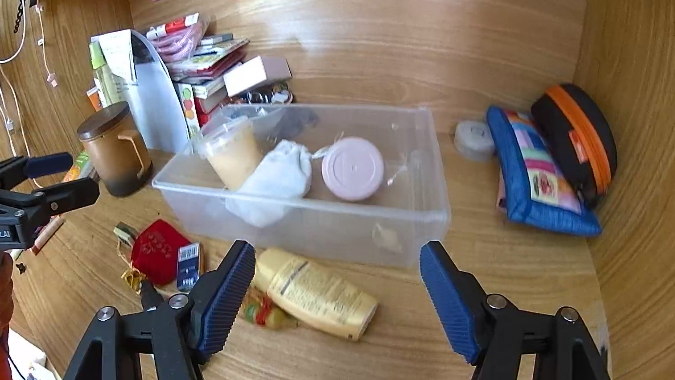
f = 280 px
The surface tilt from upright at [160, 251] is 60°.
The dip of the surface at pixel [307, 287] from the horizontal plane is 2°.
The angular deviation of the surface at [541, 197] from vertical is 64°.
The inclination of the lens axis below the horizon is 42°.
